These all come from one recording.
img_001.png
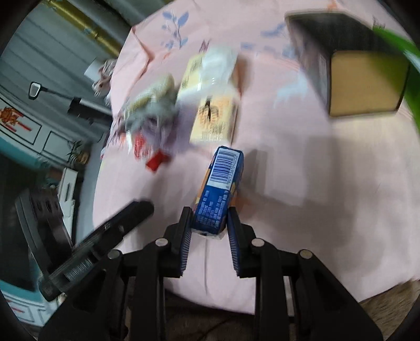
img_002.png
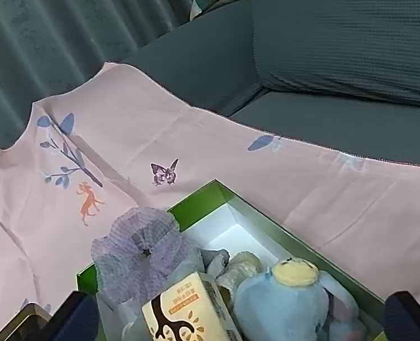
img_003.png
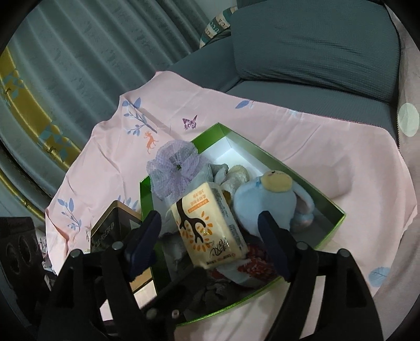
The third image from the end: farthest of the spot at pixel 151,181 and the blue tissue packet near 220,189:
the spot at pixel 151,181
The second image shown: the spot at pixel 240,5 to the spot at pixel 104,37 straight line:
513 mm
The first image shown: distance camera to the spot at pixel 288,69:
198 mm
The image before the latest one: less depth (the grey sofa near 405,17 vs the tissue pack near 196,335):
the tissue pack
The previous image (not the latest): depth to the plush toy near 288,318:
190 mm
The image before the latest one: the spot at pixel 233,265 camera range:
261 mm
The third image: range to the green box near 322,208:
134 mm
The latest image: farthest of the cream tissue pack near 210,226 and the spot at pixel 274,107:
the spot at pixel 274,107
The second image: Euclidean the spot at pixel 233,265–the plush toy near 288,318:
78 mm
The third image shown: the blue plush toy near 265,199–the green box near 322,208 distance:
71 mm
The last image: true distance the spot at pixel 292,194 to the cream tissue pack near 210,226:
79 mm
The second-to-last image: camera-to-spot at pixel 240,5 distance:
869 mm
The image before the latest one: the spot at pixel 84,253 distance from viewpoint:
533 mm
